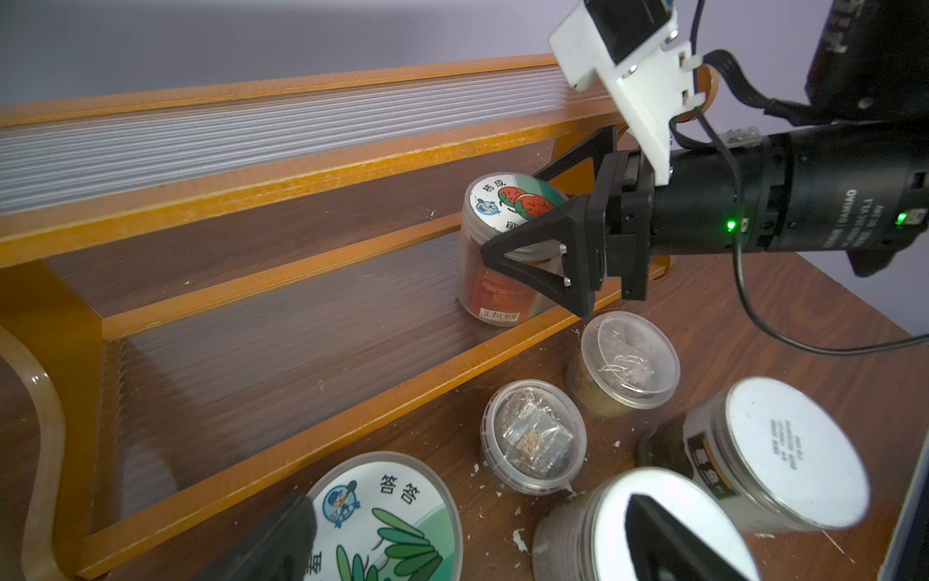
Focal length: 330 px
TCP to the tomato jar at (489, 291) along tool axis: 17.2 cm
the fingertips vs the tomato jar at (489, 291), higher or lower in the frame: lower
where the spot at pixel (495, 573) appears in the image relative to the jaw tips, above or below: below
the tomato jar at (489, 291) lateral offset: right: 2.0 cm
